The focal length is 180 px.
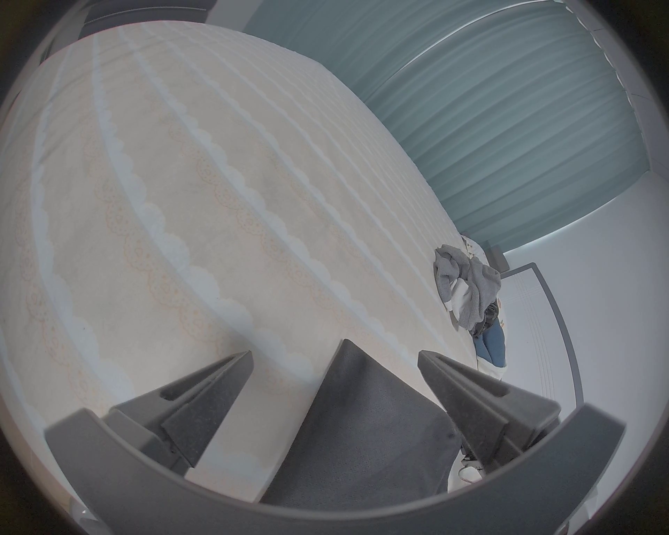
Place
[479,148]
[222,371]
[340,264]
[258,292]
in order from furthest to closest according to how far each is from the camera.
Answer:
1. [479,148]
2. [340,264]
3. [258,292]
4. [222,371]

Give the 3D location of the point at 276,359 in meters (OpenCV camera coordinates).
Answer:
(-0.038, 0.061, 0.110)

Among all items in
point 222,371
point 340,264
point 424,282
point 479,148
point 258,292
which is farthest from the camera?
point 479,148

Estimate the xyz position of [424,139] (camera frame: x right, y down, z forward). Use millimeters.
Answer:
(667, -939, 1062)

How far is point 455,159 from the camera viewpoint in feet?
3.429

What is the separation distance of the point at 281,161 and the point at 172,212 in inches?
5.03

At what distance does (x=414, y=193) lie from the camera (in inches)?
21.25

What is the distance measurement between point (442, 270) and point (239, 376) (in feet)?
1.343

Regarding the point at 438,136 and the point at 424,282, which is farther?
the point at 438,136

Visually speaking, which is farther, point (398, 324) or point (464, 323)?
point (464, 323)

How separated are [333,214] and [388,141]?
2.385 ft

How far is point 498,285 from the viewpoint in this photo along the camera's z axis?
365 mm

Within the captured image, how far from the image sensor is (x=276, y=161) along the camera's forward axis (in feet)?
0.570

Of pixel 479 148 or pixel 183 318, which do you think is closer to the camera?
pixel 183 318

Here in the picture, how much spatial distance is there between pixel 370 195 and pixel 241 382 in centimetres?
29.7

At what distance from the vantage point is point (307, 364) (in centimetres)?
12.3

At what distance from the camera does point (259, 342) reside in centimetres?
10.7

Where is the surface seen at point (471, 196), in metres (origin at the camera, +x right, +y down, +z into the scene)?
(1.081, -0.558, 1.144)

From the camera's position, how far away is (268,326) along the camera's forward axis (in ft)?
0.377

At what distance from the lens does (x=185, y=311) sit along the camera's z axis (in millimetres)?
85

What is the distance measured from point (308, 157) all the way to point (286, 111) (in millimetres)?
110

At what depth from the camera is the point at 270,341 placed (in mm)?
112

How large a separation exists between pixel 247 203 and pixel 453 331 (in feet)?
1.455
